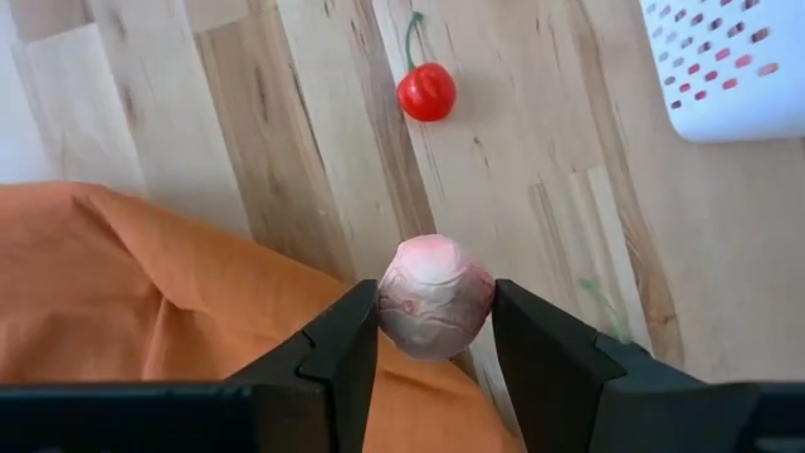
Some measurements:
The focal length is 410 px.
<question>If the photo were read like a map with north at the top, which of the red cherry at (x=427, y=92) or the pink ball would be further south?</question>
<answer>the pink ball</answer>
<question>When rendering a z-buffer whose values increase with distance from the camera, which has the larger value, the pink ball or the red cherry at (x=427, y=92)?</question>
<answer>the red cherry</answer>
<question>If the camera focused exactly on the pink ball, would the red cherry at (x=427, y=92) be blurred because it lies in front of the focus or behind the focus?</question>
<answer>behind the focus</answer>
